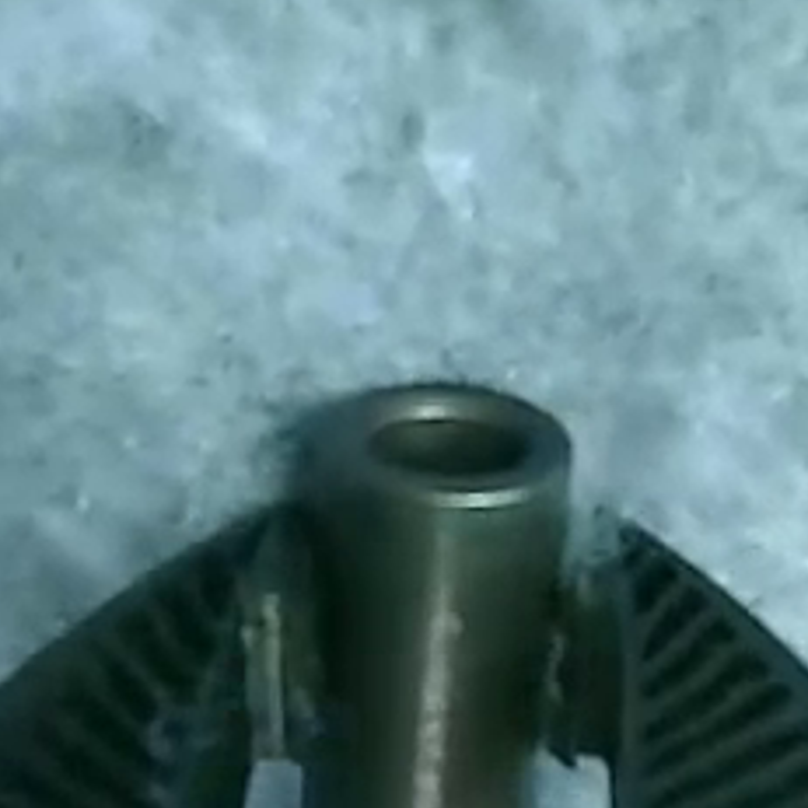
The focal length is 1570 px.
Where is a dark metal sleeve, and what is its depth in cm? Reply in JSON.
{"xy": [435, 648], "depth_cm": 10.8}
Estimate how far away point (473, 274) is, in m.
0.112
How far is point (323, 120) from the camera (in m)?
0.108
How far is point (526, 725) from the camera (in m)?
0.113
